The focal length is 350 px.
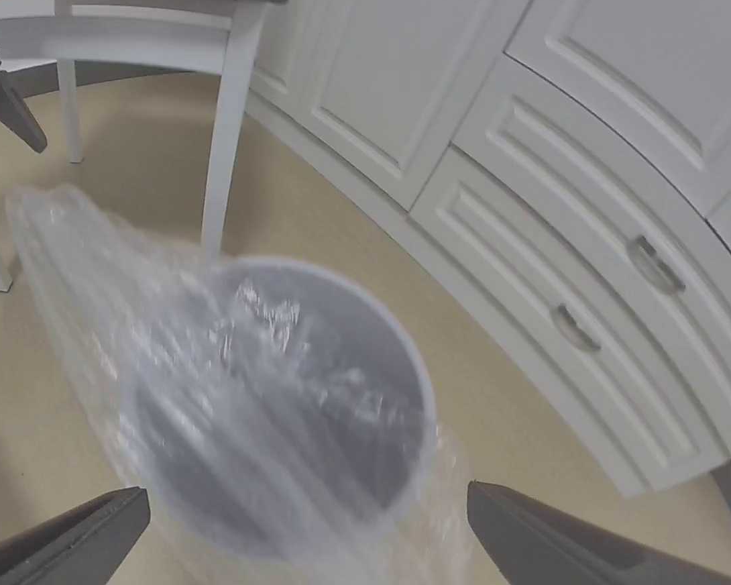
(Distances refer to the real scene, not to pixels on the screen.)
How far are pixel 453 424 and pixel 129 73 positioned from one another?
1.362 meters

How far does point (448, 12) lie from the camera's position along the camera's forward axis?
20.70 inches

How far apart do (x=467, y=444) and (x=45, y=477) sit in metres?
0.611

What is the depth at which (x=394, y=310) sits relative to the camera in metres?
0.674

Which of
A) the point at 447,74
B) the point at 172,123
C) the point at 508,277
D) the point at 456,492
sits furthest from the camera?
the point at 172,123

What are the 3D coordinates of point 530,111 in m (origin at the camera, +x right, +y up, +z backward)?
(0.274, 0.293, -0.521)

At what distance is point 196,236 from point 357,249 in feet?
1.088

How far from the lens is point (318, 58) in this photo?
0.728 meters

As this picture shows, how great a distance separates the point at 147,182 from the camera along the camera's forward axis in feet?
2.047

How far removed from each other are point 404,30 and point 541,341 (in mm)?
647

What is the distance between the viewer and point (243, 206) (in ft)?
2.270

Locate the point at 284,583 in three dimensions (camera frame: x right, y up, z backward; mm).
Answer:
(-80, -334, -314)

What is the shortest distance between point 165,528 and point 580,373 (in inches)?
28.59

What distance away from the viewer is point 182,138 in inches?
30.33

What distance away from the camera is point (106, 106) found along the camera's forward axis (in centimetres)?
75.1

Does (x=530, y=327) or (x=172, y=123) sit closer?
(x=530, y=327)

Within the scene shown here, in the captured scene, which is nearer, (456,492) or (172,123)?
(456,492)

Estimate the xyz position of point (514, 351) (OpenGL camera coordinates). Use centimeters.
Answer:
(31.7, -11.9, -71.9)

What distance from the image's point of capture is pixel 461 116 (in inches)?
23.62

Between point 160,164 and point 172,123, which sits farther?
point 172,123

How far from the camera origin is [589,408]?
2.082ft

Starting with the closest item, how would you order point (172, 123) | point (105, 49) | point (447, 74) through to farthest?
point (105, 49), point (447, 74), point (172, 123)

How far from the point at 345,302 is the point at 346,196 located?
60.4 centimetres
